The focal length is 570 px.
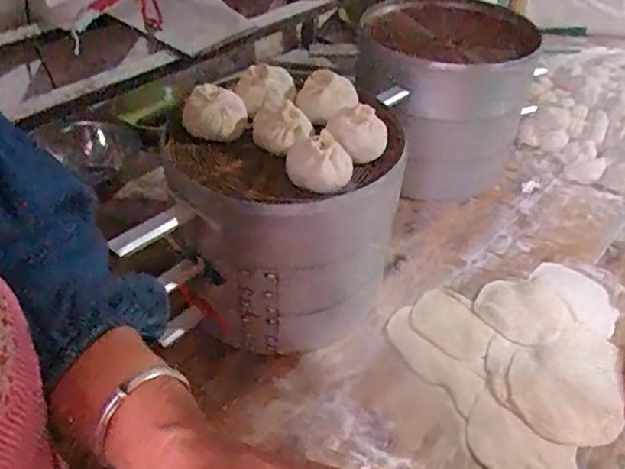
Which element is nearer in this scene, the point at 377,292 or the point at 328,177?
the point at 328,177

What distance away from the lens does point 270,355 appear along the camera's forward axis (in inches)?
27.41

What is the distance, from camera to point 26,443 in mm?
260

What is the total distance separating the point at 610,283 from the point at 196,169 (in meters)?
0.616

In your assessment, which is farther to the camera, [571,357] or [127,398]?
[571,357]

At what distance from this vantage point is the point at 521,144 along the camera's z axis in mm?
1089

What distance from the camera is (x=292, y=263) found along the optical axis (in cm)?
59.3

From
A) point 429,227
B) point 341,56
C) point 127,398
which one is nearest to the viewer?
point 127,398

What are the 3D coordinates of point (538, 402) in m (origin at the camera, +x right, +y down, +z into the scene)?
(0.269, 0.201, 0.673)

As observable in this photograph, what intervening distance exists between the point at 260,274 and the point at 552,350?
39.2 centimetres

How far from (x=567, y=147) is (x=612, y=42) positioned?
2.216 feet

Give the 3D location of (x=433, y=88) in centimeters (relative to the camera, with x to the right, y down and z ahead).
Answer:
(17.9, -21.5, 83.4)

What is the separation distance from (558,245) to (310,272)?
489mm

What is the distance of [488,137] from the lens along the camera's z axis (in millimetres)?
914

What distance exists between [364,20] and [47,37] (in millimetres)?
512

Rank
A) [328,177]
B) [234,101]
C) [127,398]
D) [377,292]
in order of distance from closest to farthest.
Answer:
[127,398] → [328,177] → [234,101] → [377,292]

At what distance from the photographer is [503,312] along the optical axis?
759 mm

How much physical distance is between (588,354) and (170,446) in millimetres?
629

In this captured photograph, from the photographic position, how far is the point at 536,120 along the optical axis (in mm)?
1108

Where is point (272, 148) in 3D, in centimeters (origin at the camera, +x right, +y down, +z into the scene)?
(-4.5, -9.6, 63.4)

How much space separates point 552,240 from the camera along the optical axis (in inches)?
35.76

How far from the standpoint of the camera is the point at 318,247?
0.591 m
